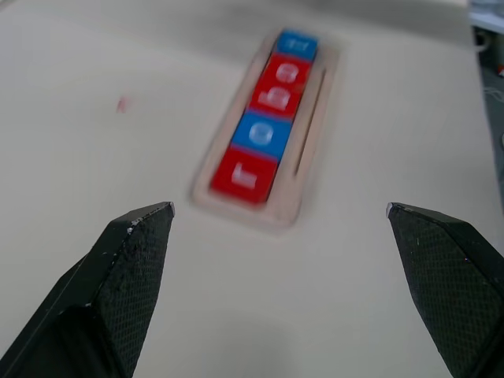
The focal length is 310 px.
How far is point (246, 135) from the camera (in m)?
0.185
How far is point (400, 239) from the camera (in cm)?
9.4
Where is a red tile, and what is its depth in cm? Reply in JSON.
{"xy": [244, 176], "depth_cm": 17.0}
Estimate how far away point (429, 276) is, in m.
0.078
